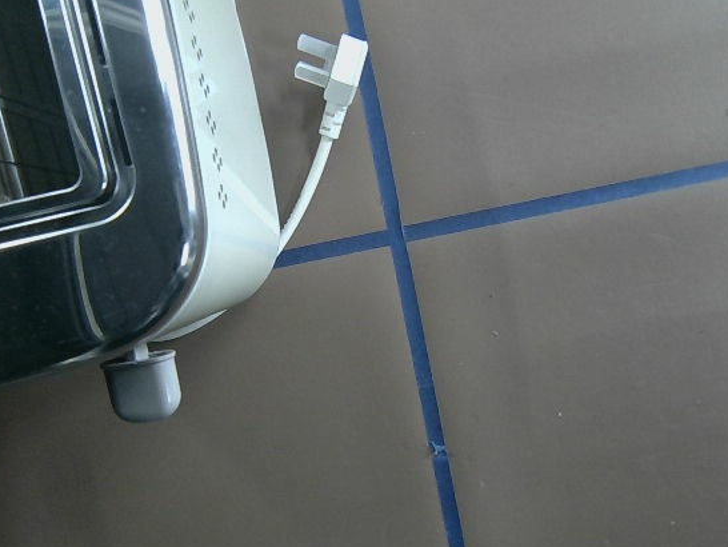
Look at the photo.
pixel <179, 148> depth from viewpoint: 19.4 cm
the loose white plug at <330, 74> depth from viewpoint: 33.6 cm
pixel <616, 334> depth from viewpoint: 36.9 cm
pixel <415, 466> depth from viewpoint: 37.5 cm
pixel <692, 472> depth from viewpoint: 37.2 cm
